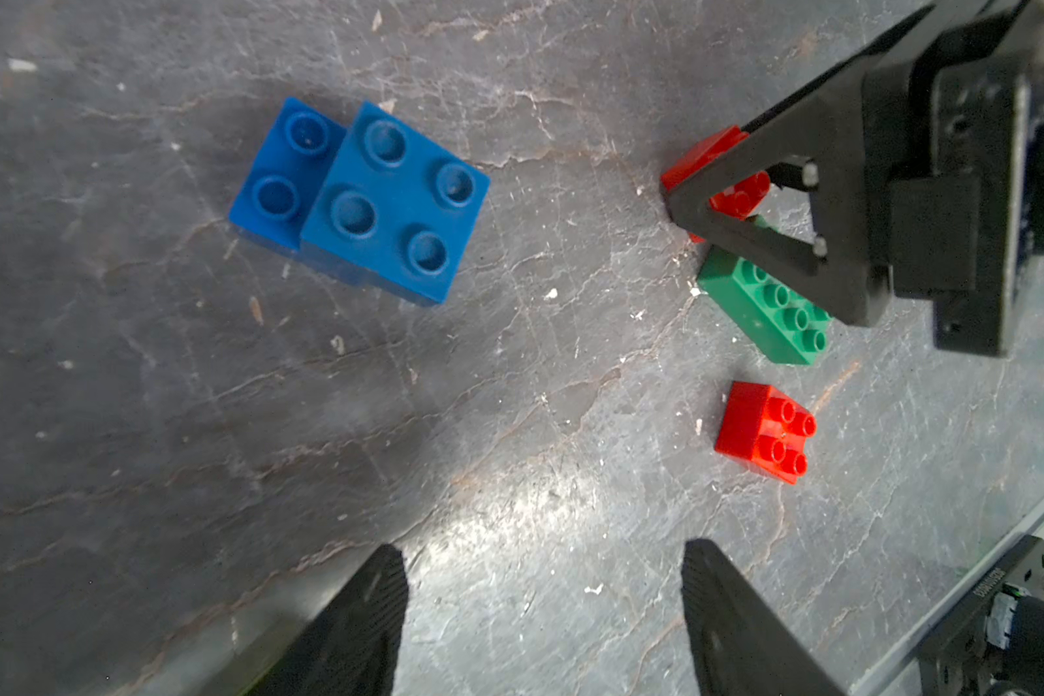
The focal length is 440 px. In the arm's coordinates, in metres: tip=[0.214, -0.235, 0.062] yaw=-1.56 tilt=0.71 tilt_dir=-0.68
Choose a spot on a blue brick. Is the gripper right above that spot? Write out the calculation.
Blue brick: pixel (390, 225)
Going straight down, the gripper lands at: (461, 501)
Error right in the picture ≈ -0.030 m
Error up in the picture ≈ 0.070 m
Picture right, in the arm's axes = (cos(yaw), sin(yaw)) = (cos(-1.56), sin(-1.56)) = (0.011, -1.000)
Picture up, in the arm's axes = (-sin(yaw), cos(yaw)) = (1.000, 0.011)
Move = error right × picture right + error up × picture up = -0.030 × (0.011, -1.000) + 0.070 × (1.000, 0.011) = (0.070, 0.031) m
Goal = tip + move = (0.214, -0.235) + (0.070, 0.031) = (0.284, -0.204) m
Length of the move = √(0.070² + 0.031²) = 0.077 m
Lined up (within 0.02 m)? 0.077 ≥ 0.02, so no
